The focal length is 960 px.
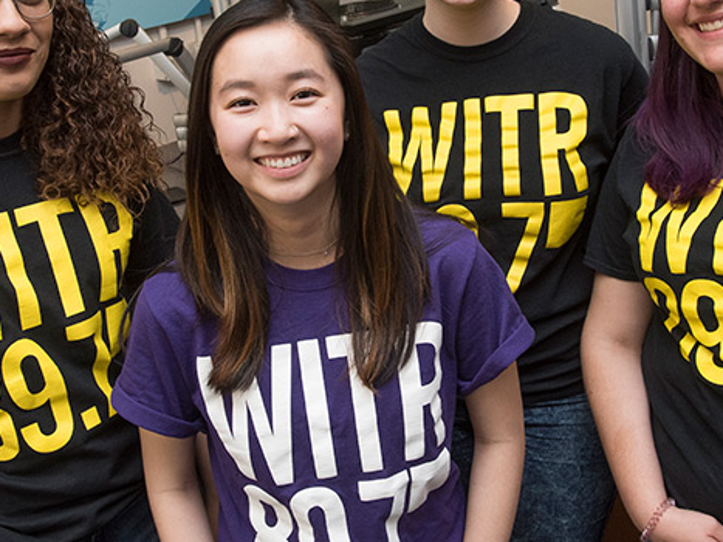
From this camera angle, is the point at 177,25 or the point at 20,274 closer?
the point at 20,274

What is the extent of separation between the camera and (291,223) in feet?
3.54

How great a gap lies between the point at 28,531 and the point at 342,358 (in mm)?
474

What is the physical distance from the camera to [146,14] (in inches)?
141

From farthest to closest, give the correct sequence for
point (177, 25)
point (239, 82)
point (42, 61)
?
point (177, 25) → point (42, 61) → point (239, 82)

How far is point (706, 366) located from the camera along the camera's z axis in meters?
1.14

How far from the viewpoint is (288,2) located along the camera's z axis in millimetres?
1038

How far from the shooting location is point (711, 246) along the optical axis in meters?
1.09

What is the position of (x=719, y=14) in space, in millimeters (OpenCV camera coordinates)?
(396, -285, 1052)

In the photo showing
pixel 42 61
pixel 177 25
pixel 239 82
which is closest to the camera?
pixel 239 82

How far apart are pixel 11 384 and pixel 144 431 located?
0.61ft

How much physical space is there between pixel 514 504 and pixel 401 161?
20.2 inches

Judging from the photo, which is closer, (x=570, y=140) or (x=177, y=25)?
(x=570, y=140)

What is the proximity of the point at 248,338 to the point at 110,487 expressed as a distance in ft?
1.10

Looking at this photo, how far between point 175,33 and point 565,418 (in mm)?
2801

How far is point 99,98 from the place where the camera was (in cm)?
124

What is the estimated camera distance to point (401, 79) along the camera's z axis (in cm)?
144

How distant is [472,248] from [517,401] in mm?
199

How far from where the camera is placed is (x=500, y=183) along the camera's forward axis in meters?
1.36

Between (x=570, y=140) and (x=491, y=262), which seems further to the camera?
(x=570, y=140)

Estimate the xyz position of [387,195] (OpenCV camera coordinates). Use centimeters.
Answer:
(3, -9, 108)

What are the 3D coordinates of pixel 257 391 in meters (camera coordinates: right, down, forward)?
(-0.11, 0.13, 1.06)

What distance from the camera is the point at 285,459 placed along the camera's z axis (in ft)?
3.48
